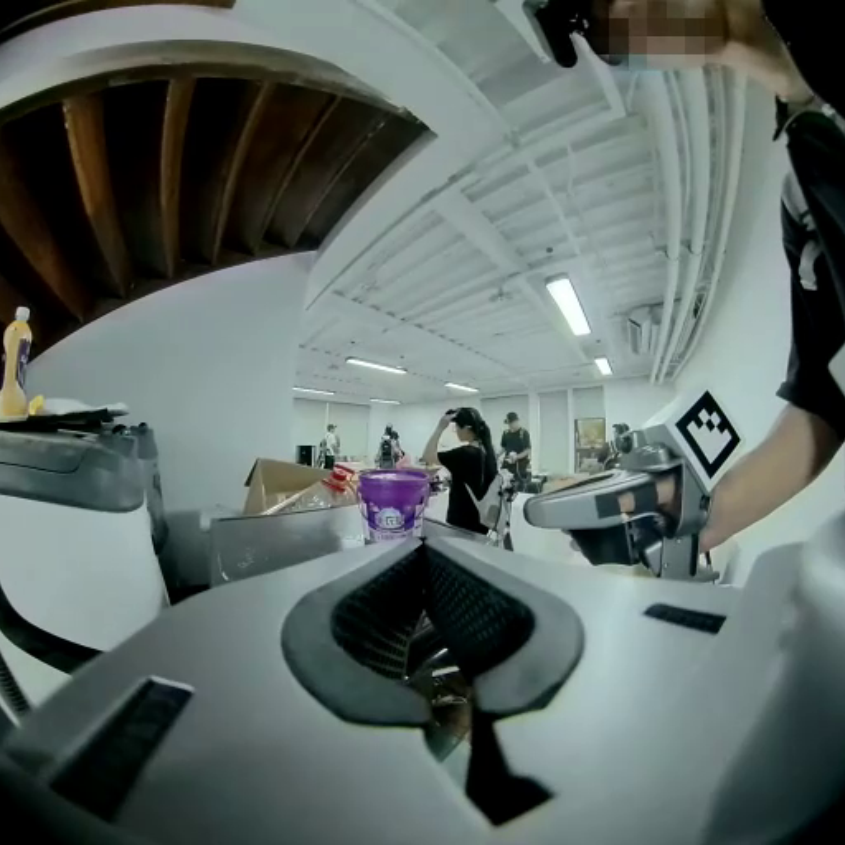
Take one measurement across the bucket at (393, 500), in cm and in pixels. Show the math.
Real span ≈ 13.9 cm
Edges: (360, 505), (424, 505)
Span in the image = 424 − 360 = 64 px
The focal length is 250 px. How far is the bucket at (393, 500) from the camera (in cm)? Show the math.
Depth = focal length × real span ÷ span in the image = 250 × 13.9 ÷ 64 = 54.3 cm
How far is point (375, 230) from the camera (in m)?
1.38
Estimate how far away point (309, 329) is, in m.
3.42
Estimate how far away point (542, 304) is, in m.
2.23
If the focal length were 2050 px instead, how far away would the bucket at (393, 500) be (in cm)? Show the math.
Depth = focal length × real span ÷ span in the image = 2050 × 13.9 ÷ 64 = 445.2 cm
